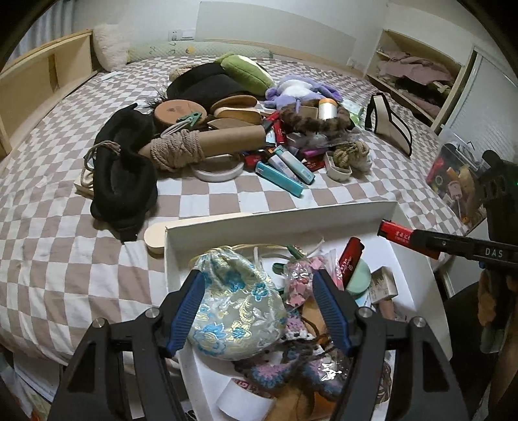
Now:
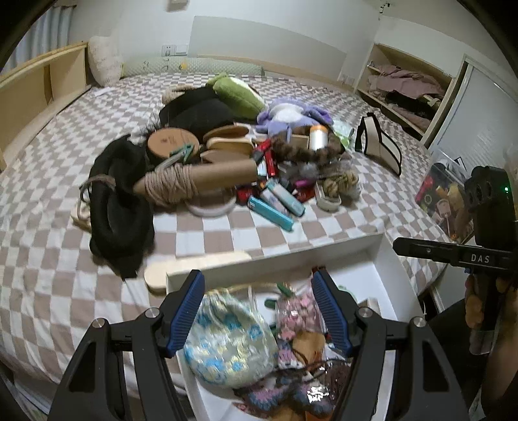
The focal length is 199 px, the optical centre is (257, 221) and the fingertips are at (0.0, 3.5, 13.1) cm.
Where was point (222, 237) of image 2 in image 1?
[229, 200]
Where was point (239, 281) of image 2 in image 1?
[244, 241]
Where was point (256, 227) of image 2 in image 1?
[264, 191]
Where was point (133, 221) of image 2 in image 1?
[136, 184]
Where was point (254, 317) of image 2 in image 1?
[259, 275]
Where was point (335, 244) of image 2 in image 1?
[347, 206]
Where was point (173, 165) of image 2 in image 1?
[180, 130]
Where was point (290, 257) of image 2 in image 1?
[300, 216]
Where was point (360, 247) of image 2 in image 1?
[372, 216]
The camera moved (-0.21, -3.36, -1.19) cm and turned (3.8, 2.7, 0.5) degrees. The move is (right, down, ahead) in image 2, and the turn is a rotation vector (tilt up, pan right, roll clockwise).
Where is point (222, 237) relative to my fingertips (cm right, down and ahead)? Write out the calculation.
Match in image 1: (229, 200)
Lens distortion: small
With the camera's turn undone = (229, 200) rotated by (-3.8, -2.7, -0.5) degrees = (219, 213)
Parallax in y = 213 − 237 = -24 px
Pixels from centre = 213 − 221 = -8 px
Depth = (focal length × move down − pixels from centre × move ahead) ÷ parallax = (199 × (-3.36) − (-8) × (-1.19)) ÷ (-24) = (-668.64 − 9.52) ÷ (-24) = -678.16 ÷ (-24) = 28.3 cm
Right of the camera = (x − centre x) × depth ÷ focal length = (222 − 257) × 28.3 ÷ 199 = -5.0 cm
Down from the camera = (y − centre y) × depth ÷ focal length = (237 − 221) × 28.3 ÷ 199 = 2.3 cm
From the fingertips = (right, down, depth) − fingertips = (-5.0, 2.3, 28.3) − (0.0, 3.5, 13.1) = (-5.0, -1.2, 15.2) cm
Would the fingertips close on that exact spot? no
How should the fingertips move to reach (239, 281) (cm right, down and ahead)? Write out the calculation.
Match in image 1: (244, 241)
Lens distortion: too large to triangulate
Estimated depth ≈ 22.9 cm
Right of the camera ≈ -2.1 cm
Down from the camera ≈ 7.1 cm
From the fingertips = (right, down, depth) − fingertips = (-2.1, 7.1, 22.9) − (0.0, 3.5, 13.1) = (-2.1, 3.6, 9.8) cm
Would the fingertips close on that exact spot? no
